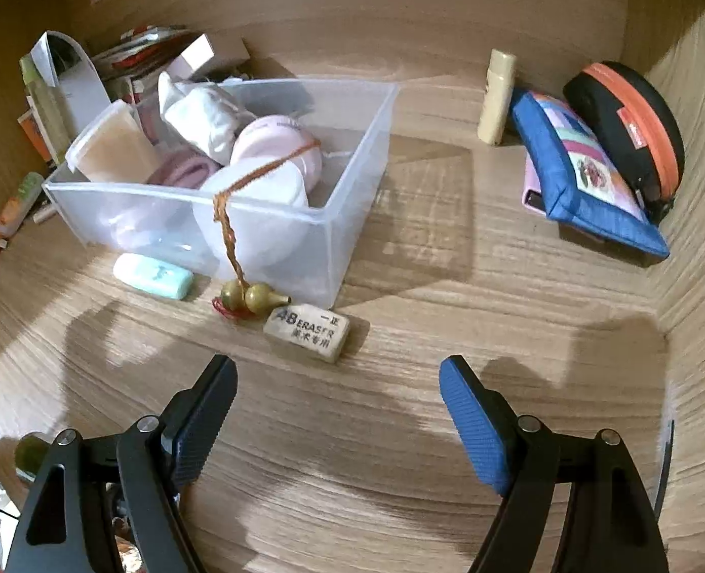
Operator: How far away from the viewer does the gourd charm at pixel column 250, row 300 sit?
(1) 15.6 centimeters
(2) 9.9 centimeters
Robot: 1
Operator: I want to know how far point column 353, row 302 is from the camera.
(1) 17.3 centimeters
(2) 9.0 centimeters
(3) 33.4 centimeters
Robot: 1
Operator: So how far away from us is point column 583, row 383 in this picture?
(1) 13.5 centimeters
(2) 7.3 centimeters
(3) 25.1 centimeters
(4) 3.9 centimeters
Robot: 1
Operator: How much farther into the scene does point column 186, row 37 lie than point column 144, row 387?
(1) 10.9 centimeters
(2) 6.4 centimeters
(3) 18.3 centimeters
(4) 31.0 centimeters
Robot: 1
